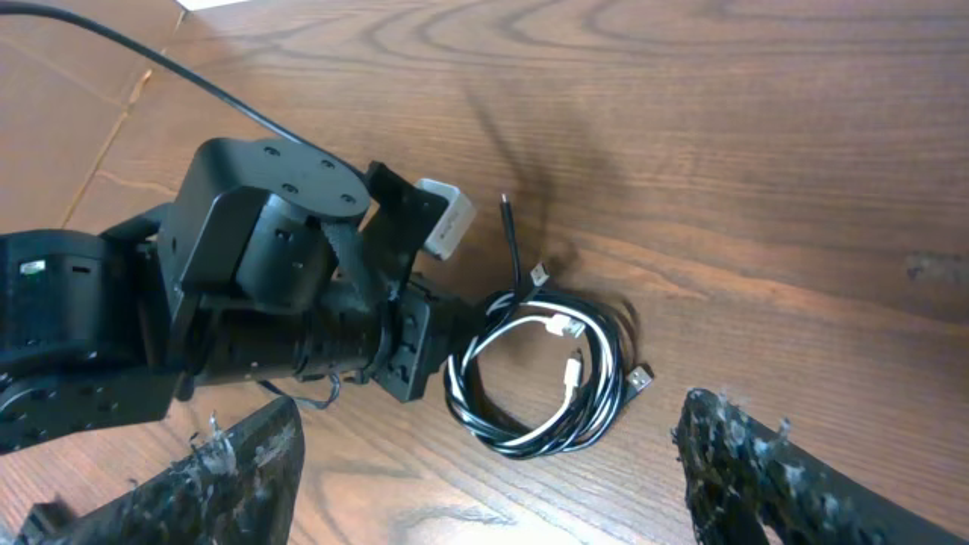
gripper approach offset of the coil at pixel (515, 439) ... 19 cm.
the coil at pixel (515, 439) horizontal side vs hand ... Right.
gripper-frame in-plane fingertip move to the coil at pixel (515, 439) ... Right 2 cm; down 17 cm.
